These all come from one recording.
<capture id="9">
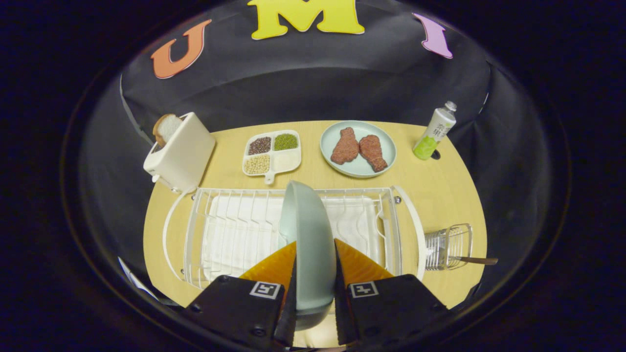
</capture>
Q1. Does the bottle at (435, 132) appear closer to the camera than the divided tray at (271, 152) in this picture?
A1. Yes

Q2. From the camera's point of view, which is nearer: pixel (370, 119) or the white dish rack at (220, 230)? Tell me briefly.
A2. I'd say the white dish rack at (220, 230).

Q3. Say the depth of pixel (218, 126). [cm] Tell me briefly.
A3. About 56.9 centimetres.

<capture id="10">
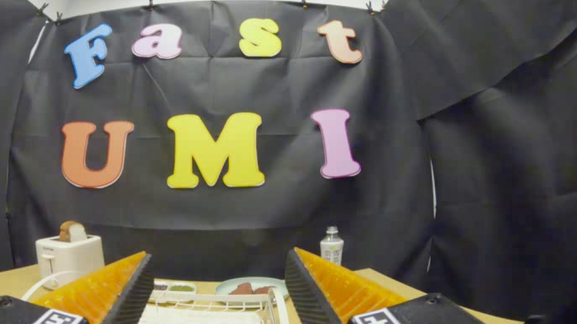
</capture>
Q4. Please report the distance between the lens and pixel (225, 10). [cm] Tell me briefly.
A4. Roughly 110.0 centimetres.

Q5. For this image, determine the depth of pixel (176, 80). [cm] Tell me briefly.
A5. Close to 97.9 centimetres.

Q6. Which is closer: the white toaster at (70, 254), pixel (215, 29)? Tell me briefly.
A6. The white toaster at (70, 254) is in front.

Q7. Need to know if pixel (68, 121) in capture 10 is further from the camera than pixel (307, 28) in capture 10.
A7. No

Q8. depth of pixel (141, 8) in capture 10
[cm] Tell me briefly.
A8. Depth: 100.1 centimetres.

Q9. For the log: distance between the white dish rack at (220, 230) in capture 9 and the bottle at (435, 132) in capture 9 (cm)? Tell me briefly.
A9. Estimated: 59.3 centimetres.

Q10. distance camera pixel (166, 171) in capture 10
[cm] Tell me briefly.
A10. Pixel (166, 171) in capture 10 sits about 90.6 centimetres away.

